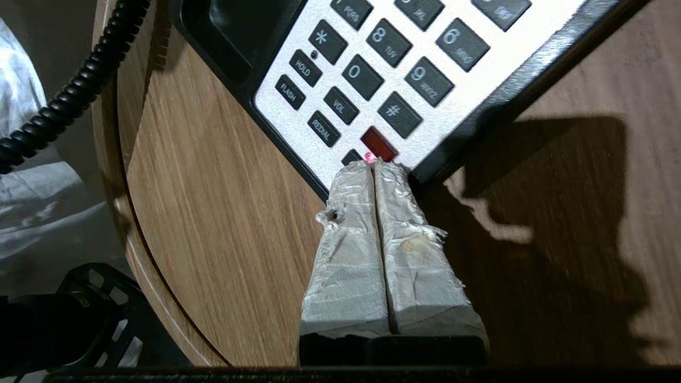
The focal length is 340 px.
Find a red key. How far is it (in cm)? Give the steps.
Position in the image: (379, 145)
Edge pixels: (365, 132), (392, 159)
Size in pixels = sqrt((392 - 365)^2 + (159 - 132)^2) = 38 px
Actual size ≈ 1.5 cm
Depth = focal length * actual size / size in pixels = 340 * 1.5 / 38 = 13.4 cm
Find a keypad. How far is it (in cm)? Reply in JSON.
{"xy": [383, 74], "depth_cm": 12.8}
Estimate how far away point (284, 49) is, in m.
0.147
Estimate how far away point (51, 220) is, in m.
0.455
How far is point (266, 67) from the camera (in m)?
0.154
